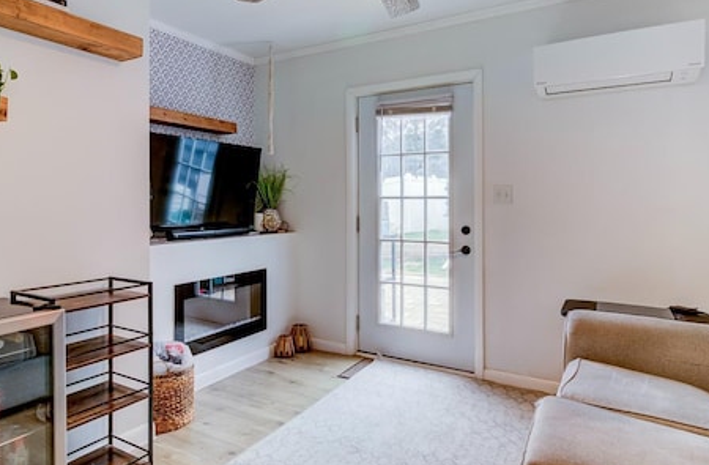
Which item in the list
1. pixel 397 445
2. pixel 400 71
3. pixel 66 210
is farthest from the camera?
pixel 400 71

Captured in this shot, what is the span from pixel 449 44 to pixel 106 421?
3.03 metres

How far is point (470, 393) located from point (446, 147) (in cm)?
162

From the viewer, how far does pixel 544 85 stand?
2901 mm

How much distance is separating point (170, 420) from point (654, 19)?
3.43 m

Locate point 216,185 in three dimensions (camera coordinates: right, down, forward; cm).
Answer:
(-98, -34, 333)

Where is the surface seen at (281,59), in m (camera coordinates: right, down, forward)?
(-0.62, -1.45, 3.92)

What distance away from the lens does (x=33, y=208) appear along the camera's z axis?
1.84 meters

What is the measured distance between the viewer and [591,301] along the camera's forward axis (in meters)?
2.90

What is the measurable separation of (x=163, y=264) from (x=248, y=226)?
994 millimetres

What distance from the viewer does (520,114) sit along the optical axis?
3126 millimetres

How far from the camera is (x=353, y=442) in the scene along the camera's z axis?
245 cm

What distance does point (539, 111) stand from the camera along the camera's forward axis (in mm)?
3071

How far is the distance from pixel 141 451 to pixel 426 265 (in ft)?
7.04

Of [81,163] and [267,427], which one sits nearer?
[81,163]

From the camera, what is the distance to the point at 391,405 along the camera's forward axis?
2885 millimetres

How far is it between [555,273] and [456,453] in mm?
1308

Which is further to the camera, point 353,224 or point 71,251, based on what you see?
point 353,224

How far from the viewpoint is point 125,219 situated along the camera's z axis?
7.24ft

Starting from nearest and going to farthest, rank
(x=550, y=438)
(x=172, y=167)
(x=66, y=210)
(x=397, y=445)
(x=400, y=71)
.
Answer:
(x=550, y=438)
(x=66, y=210)
(x=397, y=445)
(x=172, y=167)
(x=400, y=71)

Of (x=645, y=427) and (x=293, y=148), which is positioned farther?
(x=293, y=148)

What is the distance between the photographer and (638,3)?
280 centimetres

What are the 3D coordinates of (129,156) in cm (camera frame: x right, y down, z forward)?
(-108, -36, 221)
